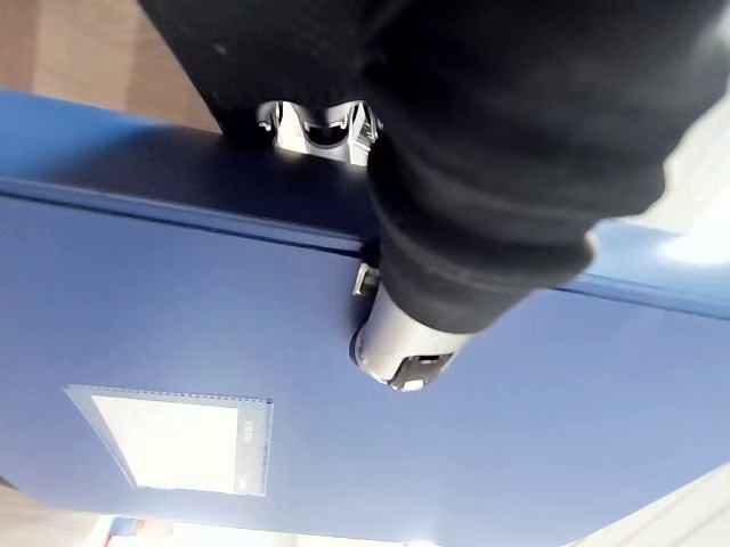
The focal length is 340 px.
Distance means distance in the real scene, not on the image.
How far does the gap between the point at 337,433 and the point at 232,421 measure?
4.4 cm

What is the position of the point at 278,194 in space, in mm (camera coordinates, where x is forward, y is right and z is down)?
(95, -27, -24)

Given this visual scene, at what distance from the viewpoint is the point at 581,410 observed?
0.460 ft

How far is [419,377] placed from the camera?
0.307 ft

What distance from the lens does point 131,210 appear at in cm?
8.4

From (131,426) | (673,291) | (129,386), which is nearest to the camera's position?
(673,291)

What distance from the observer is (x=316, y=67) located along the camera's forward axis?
2.38 inches

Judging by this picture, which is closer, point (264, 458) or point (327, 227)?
point (327, 227)

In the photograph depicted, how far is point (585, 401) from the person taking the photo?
0.444 feet

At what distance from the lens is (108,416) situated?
0.14 m

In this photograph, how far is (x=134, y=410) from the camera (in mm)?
139

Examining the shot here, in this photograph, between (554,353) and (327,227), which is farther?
(554,353)

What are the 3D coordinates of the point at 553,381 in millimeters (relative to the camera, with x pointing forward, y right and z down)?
(125, 64, 36)

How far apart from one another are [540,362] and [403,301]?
0.07m

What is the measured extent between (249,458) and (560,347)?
0.15 metres

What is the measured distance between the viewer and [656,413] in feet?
0.47

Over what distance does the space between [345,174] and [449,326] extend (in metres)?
0.06

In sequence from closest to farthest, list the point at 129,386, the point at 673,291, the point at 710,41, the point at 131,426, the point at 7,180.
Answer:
1. the point at 710,41
2. the point at 7,180
3. the point at 673,291
4. the point at 129,386
5. the point at 131,426

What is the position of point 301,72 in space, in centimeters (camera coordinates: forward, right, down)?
(6.2, -1.3, -3.8)

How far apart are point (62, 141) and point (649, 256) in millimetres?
170

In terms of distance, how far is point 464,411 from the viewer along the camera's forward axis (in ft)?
0.46

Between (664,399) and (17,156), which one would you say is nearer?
(17,156)

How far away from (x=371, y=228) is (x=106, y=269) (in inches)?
2.82
